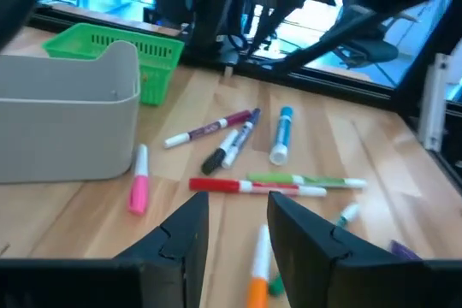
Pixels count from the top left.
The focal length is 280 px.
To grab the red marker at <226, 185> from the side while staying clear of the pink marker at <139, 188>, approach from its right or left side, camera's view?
Right.
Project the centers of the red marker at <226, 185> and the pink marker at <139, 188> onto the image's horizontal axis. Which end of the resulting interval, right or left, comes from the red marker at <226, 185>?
Right.
